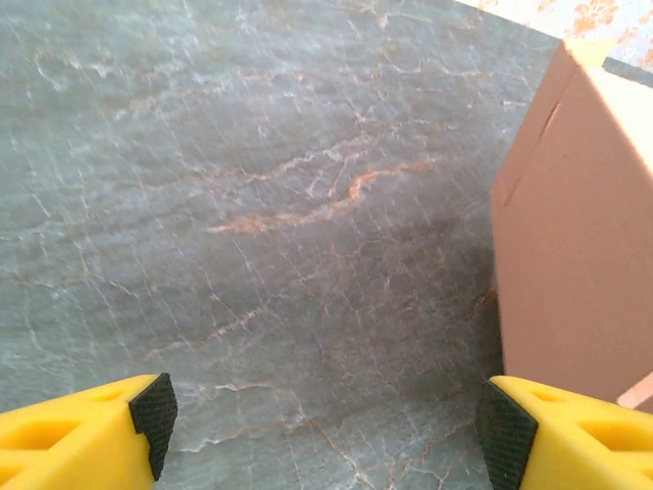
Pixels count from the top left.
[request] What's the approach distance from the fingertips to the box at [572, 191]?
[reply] 7.9 cm
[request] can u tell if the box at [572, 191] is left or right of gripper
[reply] right
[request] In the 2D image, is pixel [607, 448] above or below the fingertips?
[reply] below
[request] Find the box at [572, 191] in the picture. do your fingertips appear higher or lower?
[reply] lower
